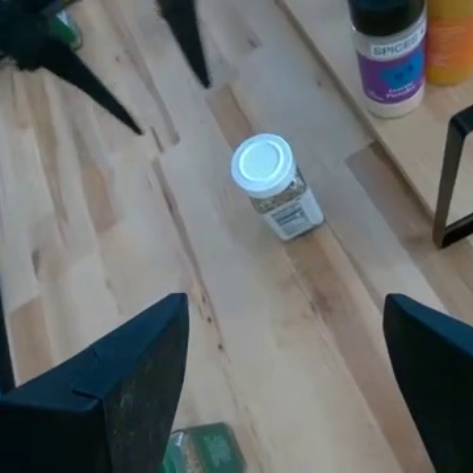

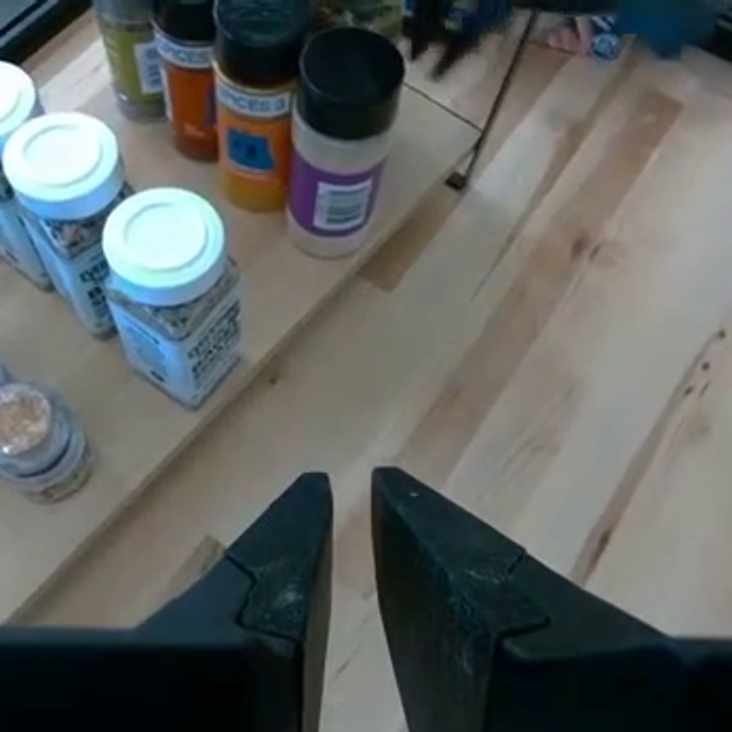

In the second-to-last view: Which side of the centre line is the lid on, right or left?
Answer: right
